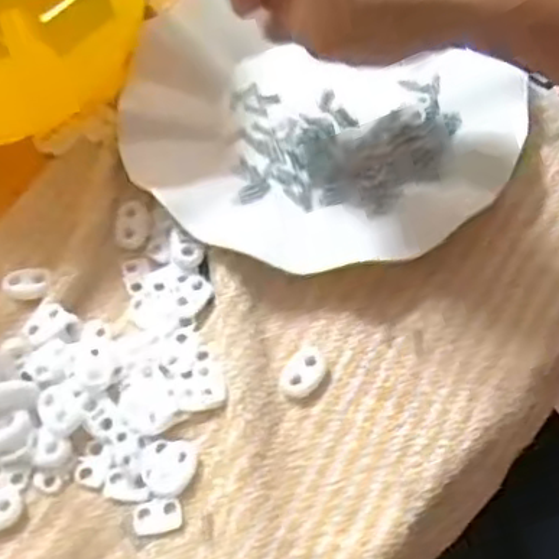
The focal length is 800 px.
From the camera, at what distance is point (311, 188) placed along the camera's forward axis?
375 mm

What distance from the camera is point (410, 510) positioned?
1.027 ft

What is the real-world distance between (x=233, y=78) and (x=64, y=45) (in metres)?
0.103

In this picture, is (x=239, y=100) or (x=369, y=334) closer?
(x=369, y=334)

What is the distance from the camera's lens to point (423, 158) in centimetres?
37.2

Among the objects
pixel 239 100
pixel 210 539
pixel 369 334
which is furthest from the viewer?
pixel 239 100

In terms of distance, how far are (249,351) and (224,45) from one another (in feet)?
0.559

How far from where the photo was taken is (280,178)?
37.9 centimetres

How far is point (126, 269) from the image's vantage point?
0.364 metres

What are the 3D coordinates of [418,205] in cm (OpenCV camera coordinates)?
(6.1, -3.3, 35.4)

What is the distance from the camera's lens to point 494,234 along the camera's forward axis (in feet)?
1.190

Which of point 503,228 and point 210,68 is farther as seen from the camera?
point 210,68

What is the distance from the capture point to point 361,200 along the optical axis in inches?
14.40

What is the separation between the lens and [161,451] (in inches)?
12.82

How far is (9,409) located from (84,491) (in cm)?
4.5

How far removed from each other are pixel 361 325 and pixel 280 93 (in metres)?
0.129

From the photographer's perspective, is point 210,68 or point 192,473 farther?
point 210,68

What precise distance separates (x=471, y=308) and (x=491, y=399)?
0.042m

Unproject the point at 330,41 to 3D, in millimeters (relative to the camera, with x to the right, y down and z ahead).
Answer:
(18, -84, 283)

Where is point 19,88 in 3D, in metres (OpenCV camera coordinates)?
(-0.121, -0.089, 0.385)

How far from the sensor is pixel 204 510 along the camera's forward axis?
0.317 m

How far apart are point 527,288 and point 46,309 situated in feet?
0.682

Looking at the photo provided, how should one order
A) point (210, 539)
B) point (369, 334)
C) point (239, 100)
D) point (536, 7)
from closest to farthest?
point (536, 7)
point (210, 539)
point (369, 334)
point (239, 100)
